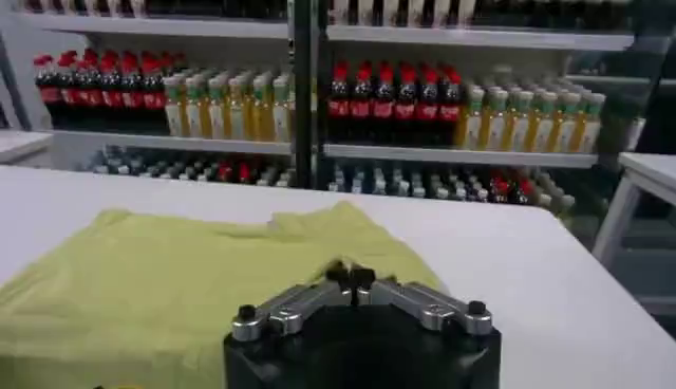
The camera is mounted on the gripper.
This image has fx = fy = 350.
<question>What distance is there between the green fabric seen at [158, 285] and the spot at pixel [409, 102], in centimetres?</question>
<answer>Around 90.7 centimetres, point to point.</answer>
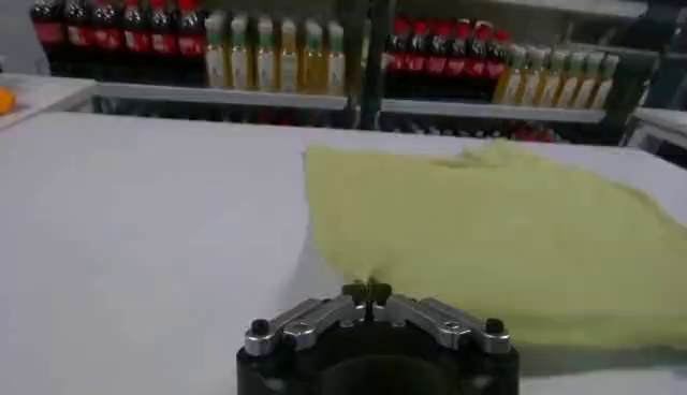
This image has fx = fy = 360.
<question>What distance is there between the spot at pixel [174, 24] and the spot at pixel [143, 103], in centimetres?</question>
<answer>Around 36.4 centimetres, point to point.</answer>
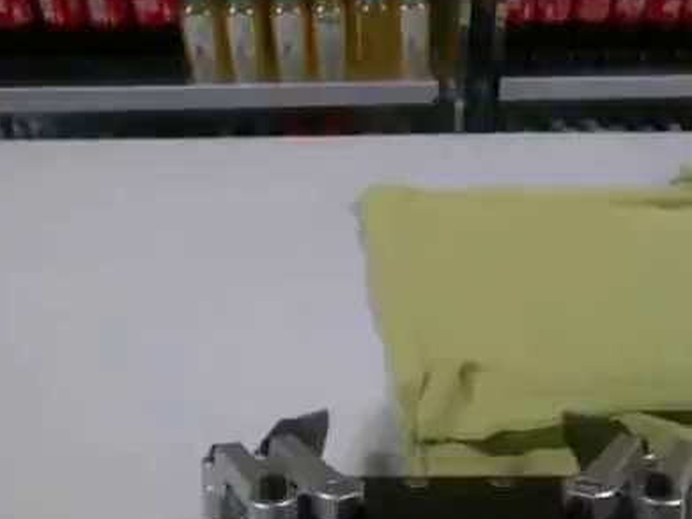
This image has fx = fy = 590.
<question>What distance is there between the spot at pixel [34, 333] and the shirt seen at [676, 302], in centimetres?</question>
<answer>Around 35.2 centimetres, point to point.</answer>
